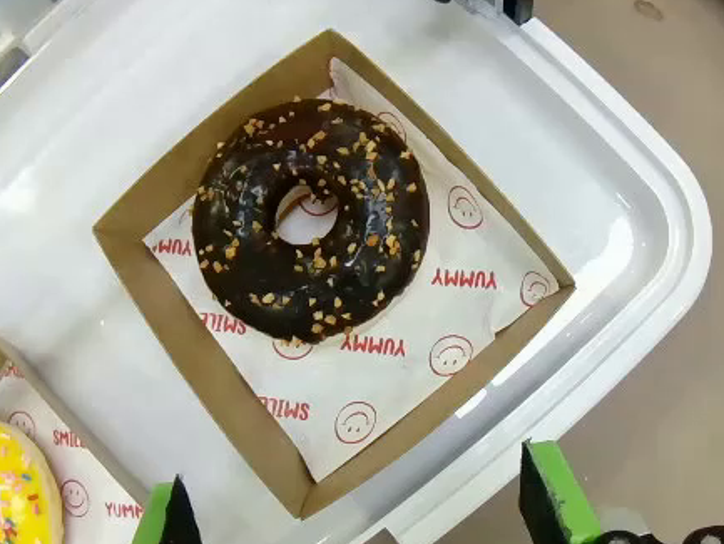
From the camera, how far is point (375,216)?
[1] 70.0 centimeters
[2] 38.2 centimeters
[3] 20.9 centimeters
3
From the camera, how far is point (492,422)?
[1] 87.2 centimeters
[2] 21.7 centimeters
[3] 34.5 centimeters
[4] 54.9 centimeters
2
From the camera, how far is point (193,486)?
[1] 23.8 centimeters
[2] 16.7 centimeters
1
